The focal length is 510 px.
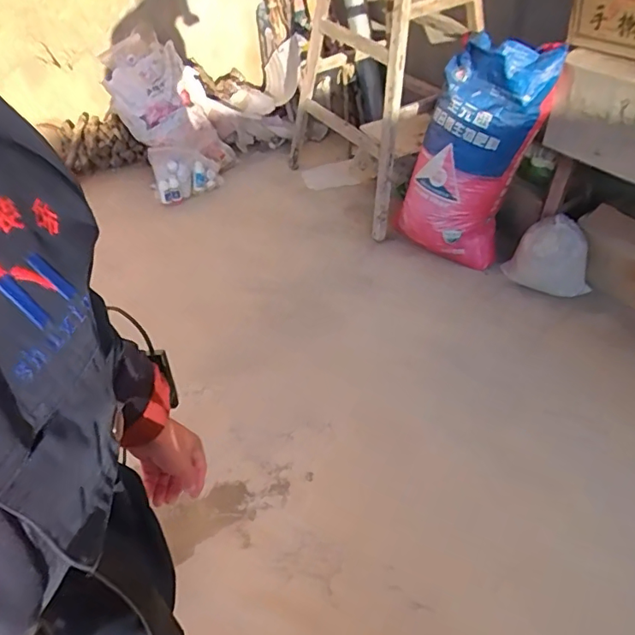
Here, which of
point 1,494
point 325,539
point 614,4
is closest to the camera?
point 1,494

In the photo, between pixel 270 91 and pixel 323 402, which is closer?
pixel 323 402

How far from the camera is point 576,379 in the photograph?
1.480 meters

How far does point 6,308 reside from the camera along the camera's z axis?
0.195m

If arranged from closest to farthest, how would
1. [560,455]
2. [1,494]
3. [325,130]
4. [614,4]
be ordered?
[1,494] → [560,455] → [614,4] → [325,130]

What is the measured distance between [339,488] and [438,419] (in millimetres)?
352

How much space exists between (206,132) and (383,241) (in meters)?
0.917

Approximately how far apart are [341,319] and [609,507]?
88.5 centimetres

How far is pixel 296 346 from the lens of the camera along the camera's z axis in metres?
1.618

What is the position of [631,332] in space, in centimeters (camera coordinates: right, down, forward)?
(96.5, 4.6, 157.0)

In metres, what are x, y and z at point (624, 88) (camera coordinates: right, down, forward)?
(0.803, -0.599, 1.335)

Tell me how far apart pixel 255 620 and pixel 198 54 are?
8.072 feet

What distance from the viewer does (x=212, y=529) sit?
1.218m

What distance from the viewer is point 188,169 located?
84.87 inches

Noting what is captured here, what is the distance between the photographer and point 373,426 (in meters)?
1.409

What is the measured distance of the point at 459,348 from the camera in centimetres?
154.6

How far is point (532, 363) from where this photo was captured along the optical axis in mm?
1519

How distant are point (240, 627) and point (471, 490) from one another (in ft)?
2.075

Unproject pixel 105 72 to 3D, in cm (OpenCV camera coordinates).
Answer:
(-88.4, -102.4, 213.0)

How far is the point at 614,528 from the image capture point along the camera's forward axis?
3.886 ft

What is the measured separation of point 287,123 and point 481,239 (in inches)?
45.38

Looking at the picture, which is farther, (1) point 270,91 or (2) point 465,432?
(1) point 270,91

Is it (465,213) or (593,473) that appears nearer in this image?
(593,473)
